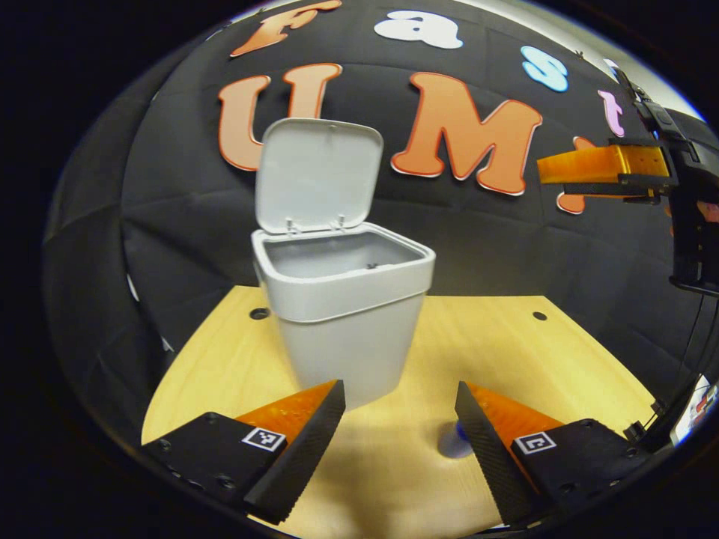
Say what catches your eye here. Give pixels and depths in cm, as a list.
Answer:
- bin (339, 299): 23.0 cm
- pop can (454, 440): 21.9 cm
- table (519, 352): 45.8 cm

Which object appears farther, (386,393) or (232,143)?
(232,143)

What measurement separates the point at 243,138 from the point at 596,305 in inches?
57.42

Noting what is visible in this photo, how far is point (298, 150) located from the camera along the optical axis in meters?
0.307

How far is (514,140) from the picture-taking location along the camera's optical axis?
1.362 ft

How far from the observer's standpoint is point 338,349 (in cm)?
26.1

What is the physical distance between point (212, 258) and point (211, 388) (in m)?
0.429

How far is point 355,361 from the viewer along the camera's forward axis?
0.285 meters

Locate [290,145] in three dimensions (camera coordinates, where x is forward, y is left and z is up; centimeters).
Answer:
(29.7, 10.8, 20.2)

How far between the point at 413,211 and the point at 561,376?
585 millimetres

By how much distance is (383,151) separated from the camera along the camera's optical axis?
46.3cm

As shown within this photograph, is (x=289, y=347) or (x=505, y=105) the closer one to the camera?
(x=289, y=347)

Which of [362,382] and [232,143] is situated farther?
[232,143]

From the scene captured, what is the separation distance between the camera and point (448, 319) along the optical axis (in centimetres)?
60.7

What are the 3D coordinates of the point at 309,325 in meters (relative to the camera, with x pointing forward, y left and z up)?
(0.229, 0.050, -0.062)

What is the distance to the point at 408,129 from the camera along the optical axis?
431mm

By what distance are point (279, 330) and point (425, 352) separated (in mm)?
357

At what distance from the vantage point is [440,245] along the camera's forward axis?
60.4 centimetres
